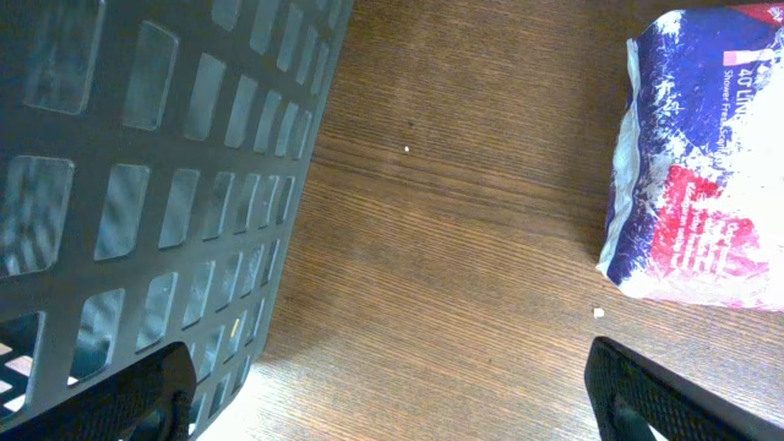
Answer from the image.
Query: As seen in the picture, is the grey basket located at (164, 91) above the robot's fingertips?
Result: Yes.
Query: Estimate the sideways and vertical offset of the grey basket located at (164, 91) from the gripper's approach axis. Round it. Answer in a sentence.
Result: The gripper should go 6 cm to the left and 6 cm up.
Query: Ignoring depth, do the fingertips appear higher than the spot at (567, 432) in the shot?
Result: Yes.
